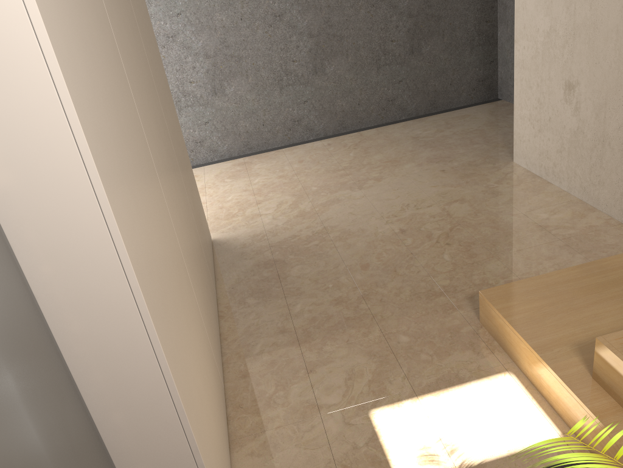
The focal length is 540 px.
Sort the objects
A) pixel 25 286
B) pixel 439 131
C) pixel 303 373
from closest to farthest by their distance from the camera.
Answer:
1. pixel 25 286
2. pixel 303 373
3. pixel 439 131

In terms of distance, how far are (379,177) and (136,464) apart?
10.7ft

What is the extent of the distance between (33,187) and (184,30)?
4209 millimetres

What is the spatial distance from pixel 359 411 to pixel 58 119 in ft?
5.33

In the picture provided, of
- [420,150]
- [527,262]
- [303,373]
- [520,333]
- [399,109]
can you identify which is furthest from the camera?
[399,109]

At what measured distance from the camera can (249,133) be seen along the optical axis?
5.41 m

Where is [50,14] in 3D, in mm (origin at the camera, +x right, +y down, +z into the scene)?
(-509, -427, 1053)

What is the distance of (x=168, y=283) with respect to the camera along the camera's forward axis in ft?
5.39

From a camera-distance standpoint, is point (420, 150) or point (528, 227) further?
point (420, 150)

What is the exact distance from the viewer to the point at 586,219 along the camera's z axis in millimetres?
3240

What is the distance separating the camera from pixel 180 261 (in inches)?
79.9

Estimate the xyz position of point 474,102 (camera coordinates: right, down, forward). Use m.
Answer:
(1.74, -1.40, 5.76)

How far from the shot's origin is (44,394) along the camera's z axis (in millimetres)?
1046

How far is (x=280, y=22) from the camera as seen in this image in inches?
198

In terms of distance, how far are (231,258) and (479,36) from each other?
144 inches

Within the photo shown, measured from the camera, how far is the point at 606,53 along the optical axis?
9.66 feet

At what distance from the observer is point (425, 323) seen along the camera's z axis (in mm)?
2620

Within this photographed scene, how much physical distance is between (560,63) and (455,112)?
88.1 inches

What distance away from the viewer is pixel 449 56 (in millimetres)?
5493

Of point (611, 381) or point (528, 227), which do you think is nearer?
point (611, 381)

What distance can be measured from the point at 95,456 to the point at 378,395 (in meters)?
1.26

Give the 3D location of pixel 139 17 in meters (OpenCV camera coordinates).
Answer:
(-0.83, -1.05, 2.62)

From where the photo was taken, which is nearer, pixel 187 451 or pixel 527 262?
pixel 187 451
